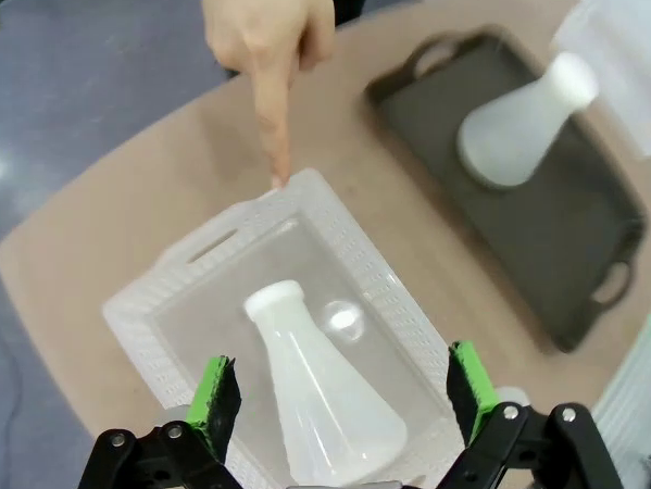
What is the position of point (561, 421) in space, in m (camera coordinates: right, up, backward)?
(0.065, -0.048, -0.086)

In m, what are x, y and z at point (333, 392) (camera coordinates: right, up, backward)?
(0.006, -0.116, -0.292)

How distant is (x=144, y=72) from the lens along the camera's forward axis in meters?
1.286

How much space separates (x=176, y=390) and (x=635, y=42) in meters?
0.929

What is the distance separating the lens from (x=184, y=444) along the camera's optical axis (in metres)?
0.090

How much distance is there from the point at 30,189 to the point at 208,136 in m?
1.186

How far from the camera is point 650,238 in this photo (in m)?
0.483

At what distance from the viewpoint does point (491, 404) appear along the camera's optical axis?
0.332 feet

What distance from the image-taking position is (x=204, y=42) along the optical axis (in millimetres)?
1355

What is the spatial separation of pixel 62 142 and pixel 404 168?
51.89 inches

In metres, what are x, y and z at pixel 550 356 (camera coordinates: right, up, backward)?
(0.268, -0.133, -0.403)

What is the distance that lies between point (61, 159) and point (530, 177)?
1.419m

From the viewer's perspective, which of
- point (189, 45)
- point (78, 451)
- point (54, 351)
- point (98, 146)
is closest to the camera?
point (54, 351)

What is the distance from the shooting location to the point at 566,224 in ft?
1.464

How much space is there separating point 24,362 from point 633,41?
1.869 m

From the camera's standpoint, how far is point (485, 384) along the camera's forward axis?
11.0cm

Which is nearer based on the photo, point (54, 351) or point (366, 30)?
point (54, 351)

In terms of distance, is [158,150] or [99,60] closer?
[158,150]

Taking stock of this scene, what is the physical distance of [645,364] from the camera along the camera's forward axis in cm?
59.4

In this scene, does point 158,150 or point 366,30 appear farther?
point 366,30

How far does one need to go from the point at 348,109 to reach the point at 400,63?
0.361 feet

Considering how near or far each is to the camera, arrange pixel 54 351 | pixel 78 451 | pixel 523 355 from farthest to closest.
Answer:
pixel 78 451 > pixel 523 355 > pixel 54 351

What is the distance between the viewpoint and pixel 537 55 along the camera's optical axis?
20.79 inches
